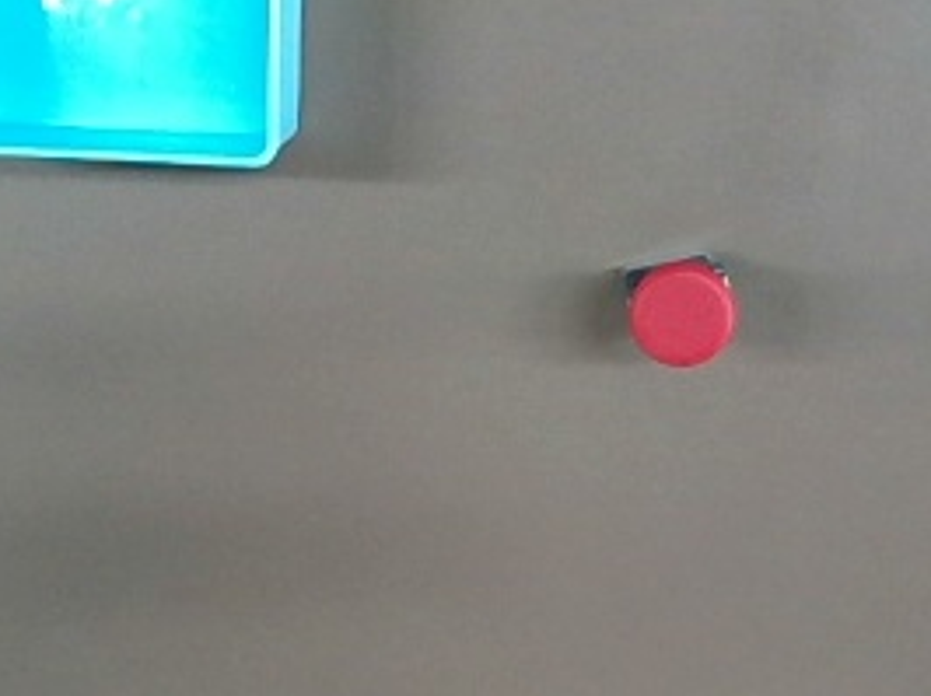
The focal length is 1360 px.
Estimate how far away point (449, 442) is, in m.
0.577
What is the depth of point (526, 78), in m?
0.553
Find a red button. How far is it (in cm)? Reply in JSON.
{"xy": [684, 316], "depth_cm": 49.0}
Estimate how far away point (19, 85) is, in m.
0.557
